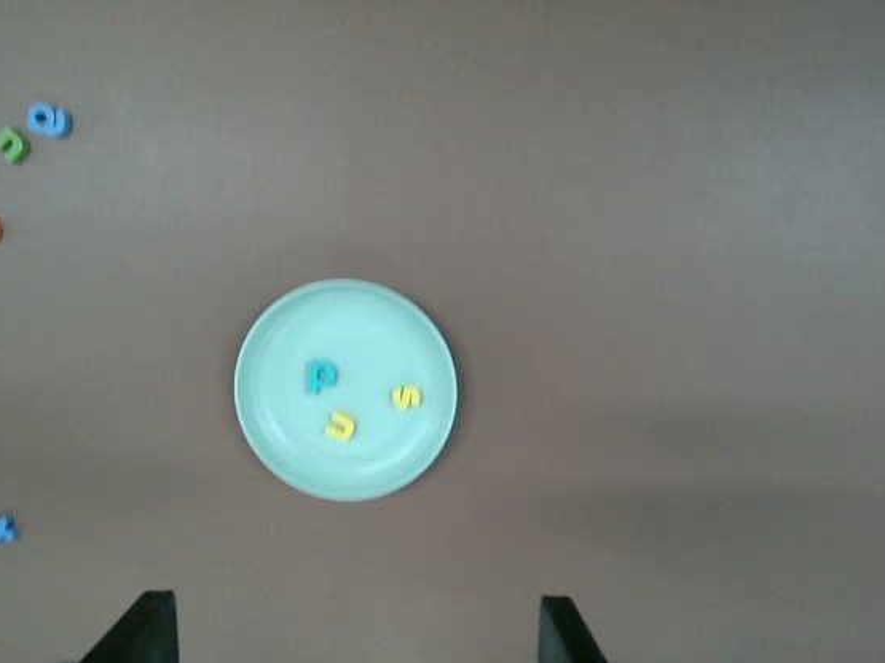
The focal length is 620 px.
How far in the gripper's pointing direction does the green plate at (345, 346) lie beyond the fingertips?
approx. 40.5 centimetres
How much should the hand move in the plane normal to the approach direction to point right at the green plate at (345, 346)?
left 3.9 centimetres, up 4.8 centimetres
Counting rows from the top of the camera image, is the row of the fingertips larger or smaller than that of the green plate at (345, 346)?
larger
